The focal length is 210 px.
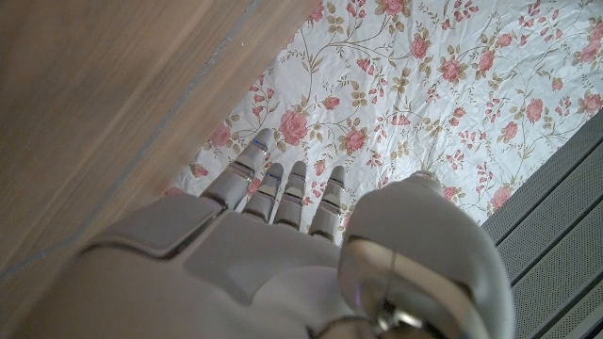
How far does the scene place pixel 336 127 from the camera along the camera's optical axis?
0.592 metres

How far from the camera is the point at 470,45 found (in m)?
0.578

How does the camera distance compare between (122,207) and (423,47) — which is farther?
(423,47)

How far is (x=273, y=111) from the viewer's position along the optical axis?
1.824ft

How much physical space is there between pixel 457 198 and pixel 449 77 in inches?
13.64

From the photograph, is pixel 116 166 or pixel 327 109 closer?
pixel 116 166

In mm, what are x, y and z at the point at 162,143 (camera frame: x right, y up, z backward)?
(-228, 49, -334)

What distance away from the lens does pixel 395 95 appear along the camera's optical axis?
1.940 feet

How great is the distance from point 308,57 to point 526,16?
609 mm

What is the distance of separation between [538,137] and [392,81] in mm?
523

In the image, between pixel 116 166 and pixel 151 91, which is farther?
pixel 116 166

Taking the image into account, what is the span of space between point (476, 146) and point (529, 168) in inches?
8.50

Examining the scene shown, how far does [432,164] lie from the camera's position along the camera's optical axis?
0.647 meters

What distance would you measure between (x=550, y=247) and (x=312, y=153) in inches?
57.78

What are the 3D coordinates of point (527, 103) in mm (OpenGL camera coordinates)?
(673, 207, -636)

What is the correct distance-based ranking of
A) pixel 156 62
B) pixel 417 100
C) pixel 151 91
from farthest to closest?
pixel 417 100, pixel 151 91, pixel 156 62

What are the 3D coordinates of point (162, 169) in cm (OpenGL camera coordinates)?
(-28.1, 1.4, -41.2)

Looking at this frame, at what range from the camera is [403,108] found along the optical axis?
23.72 inches

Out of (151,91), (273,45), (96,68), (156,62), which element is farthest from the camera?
(273,45)

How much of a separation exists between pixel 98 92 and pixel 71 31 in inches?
2.23

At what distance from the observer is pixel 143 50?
0.178 m

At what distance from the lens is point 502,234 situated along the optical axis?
1298 millimetres

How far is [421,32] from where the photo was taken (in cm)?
55.9
